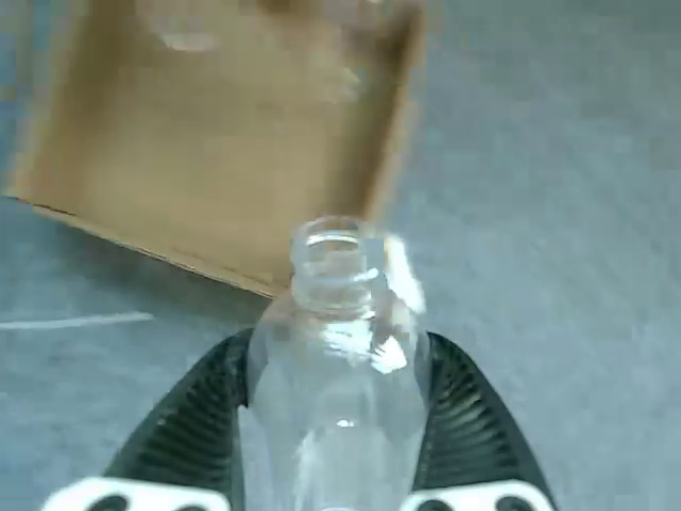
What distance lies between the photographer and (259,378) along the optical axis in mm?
113

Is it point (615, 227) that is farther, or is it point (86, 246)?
point (615, 227)

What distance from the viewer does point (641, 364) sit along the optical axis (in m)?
0.288

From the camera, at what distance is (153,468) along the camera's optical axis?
78 mm

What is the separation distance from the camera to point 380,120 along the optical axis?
26.0 cm

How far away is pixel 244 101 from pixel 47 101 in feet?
0.294

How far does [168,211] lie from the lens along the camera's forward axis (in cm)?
25.2

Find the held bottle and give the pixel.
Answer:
(339, 309)

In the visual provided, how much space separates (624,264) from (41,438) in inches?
13.13

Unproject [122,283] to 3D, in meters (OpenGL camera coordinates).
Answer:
(-0.111, -0.014, -0.249)

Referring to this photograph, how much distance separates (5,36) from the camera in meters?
0.244

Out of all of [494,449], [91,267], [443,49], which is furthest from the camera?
[443,49]

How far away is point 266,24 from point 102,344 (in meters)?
0.187

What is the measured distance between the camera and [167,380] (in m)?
0.249

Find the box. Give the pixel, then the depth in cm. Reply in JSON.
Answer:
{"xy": [150, 239], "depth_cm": 25.0}

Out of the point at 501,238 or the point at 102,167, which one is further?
the point at 501,238

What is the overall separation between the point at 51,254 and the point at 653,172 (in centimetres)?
34.4

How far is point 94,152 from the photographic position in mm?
247

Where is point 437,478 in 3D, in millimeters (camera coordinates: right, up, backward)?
(17, -38, -83)
